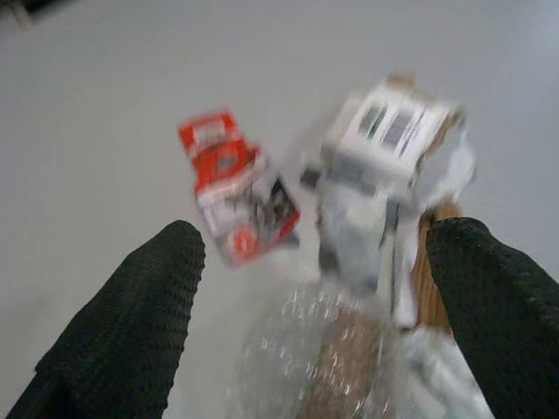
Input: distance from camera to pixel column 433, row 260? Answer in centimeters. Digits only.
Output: 9.8
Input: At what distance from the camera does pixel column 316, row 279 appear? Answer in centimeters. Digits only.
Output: 25.2
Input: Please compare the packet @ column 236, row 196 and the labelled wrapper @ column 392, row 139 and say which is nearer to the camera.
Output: labelled wrapper
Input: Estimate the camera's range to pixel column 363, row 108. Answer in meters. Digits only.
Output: 0.274
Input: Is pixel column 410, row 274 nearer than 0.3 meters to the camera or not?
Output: yes
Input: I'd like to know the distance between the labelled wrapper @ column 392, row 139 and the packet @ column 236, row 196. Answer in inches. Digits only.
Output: 5.0
